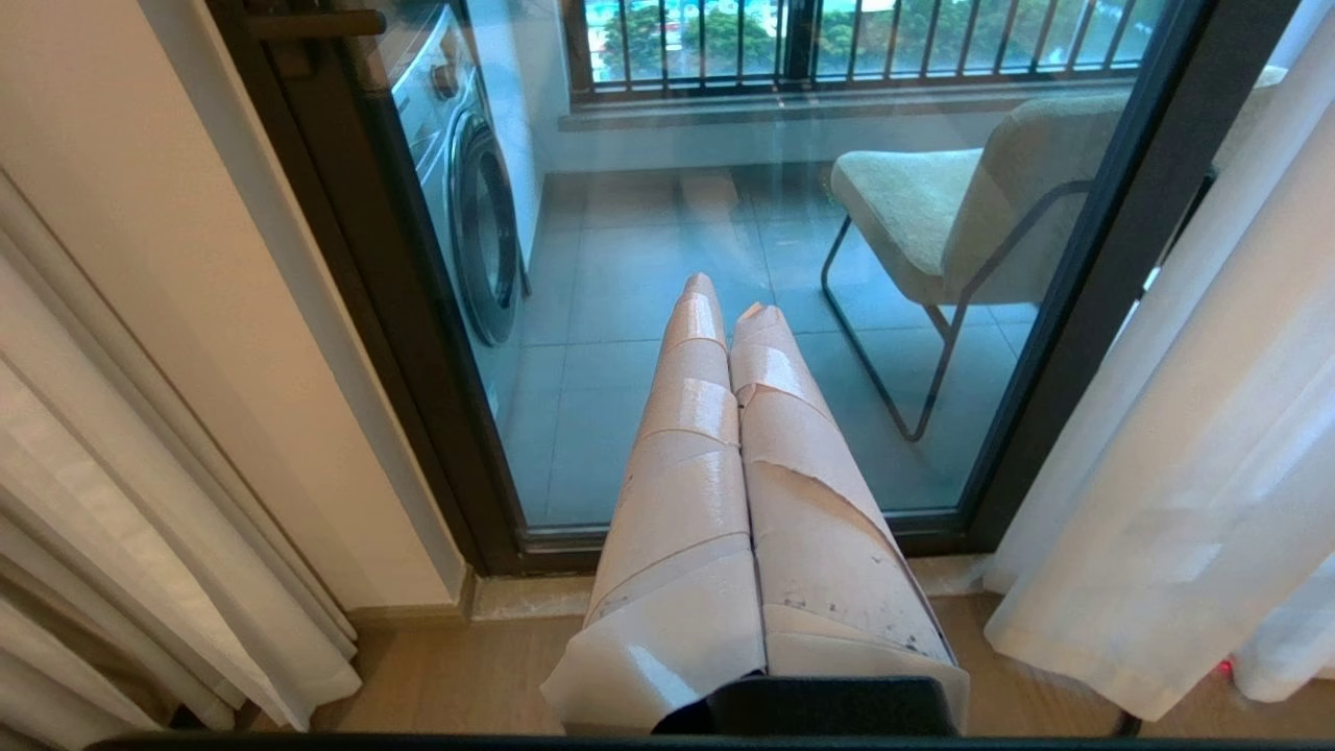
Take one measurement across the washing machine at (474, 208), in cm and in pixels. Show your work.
Actual span ≈ 10.5 cm
Endpoints: (430, 220), (511, 199)
Span in pixels = √((511 − 430)² + (220 − 199)²) = 84 px
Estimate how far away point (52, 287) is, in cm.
67.9
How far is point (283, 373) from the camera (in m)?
0.830
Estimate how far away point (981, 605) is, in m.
1.229
